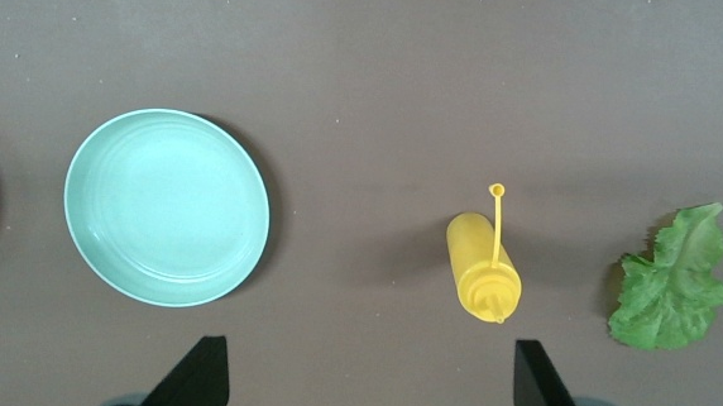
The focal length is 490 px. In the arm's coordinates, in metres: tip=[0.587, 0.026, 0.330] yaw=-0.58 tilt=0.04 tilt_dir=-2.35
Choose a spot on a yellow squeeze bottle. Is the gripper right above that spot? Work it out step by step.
Yellow squeeze bottle: pixel (487, 278)
Going straight down, the gripper lands at: (396, 181)
Gap right in the picture ≈ 0.068 m
Gap up in the picture ≈ -0.046 m
Picture right, in the arm's axes = (cos(yaw), sin(yaw)) = (cos(-0.58), sin(-0.58)) = (0.836, -0.548)
Picture up, in the arm's axes = (-sin(yaw), cos(yaw)) = (0.548, 0.836)
Move = gap right × picture right + gap up × picture up = 0.068 × (0.836, -0.548) + (-0.046) × (0.548, 0.836) = (0.032, -0.076) m
New position = tip + move = (0.587, 0.026) + (0.032, -0.076) = (0.619, -0.050) m
Length of the move = √(0.032² + (-0.076)²) = 0.082 m
Lined up (within 0.02 m)? 0.082 ≥ 0.02, so no
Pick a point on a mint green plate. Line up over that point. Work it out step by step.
Mint green plate: pixel (167, 205)
Going straight down, the gripper lands at: (396, 181)
Gap right in the picture ≈ -0.231 m
Gap up in the picture ≈ -0.023 m
Picture right, in the arm's axes = (cos(yaw), sin(yaw)) = (cos(-0.58), sin(-0.58)) = (0.836, -0.548)
Picture up, in the arm's axes = (-sin(yaw), cos(yaw)) = (0.548, 0.836)
Move = gap right × picture right + gap up × picture up = -0.231 × (0.836, -0.548) + (-0.023) × (0.548, 0.836) = (-0.206, 0.107) m
New position = tip + move = (0.587, 0.026) + (-0.206, 0.107) = (0.381, 0.133) m
Length of the move = √((-0.206)² + 0.107²) = 0.232 m
Already lined up (within 0.02 m)? 0.232 ≥ 0.02, so no
